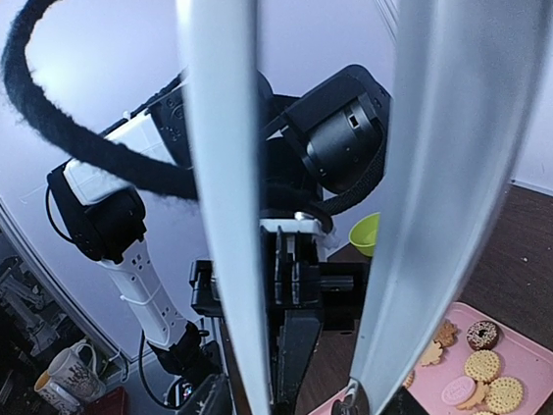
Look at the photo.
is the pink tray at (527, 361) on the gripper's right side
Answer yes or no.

yes

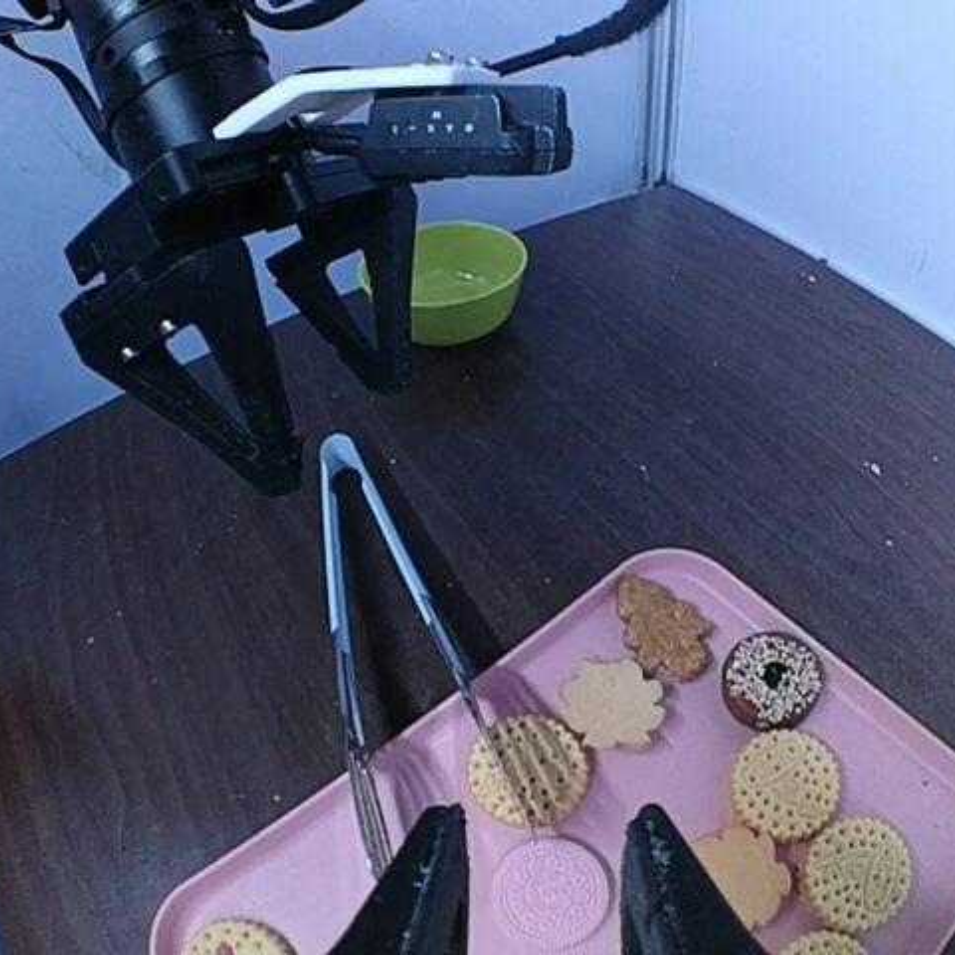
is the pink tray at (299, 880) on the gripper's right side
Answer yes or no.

no

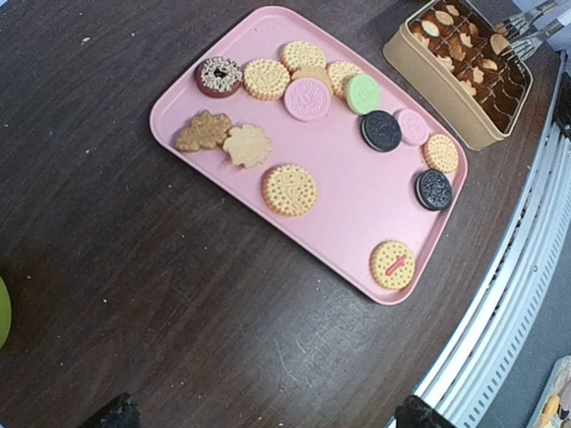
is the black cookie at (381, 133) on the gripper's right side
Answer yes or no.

yes

